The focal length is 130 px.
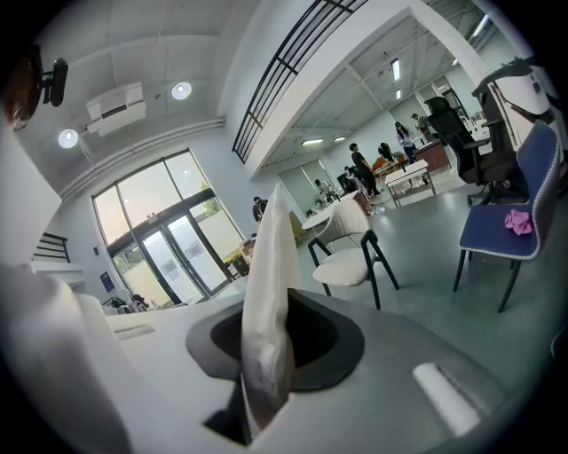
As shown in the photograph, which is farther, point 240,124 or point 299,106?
point 240,124

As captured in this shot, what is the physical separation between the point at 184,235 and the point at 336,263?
390.6cm

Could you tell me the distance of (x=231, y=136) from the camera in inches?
159.80

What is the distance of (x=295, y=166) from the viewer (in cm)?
546.3

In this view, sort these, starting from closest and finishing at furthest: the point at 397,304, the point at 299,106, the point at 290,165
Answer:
the point at 397,304 → the point at 299,106 → the point at 290,165

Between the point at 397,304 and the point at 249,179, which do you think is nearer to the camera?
the point at 397,304

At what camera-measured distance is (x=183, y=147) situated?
136.50 inches

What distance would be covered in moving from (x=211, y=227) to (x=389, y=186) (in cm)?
426.1

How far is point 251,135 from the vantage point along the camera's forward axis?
3.330 metres

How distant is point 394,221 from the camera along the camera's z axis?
64.57 inches

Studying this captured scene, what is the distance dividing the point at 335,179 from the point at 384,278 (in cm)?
622.2

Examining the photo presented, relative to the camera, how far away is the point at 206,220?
363.5cm

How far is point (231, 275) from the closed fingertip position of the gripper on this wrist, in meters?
4.023

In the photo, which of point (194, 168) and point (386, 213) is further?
point (194, 168)

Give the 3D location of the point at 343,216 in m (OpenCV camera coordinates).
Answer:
(0.489, -0.062, 0.996)

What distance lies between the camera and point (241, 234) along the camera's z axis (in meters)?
3.852

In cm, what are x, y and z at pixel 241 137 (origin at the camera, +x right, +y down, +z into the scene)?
(-123.5, -269.4, 364.3)

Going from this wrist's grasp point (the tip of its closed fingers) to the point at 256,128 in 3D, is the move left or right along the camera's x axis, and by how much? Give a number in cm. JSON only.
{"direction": "left", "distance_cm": 67.5}

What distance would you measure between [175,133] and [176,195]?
1.935 m

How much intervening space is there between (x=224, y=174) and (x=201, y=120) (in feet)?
6.731

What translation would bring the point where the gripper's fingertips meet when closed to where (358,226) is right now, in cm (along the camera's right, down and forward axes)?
(56.8, -3.9, 78.7)

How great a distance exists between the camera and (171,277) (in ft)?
9.328

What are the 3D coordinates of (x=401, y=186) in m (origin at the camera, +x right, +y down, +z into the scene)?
(2.369, -0.752, 2.075)

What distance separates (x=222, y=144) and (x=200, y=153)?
2.772ft

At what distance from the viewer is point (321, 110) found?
2703mm

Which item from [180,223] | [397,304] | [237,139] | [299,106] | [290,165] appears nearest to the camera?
[397,304]

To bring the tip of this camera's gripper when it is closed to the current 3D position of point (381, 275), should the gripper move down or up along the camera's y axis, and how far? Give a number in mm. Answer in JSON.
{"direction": "down", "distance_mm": 412}
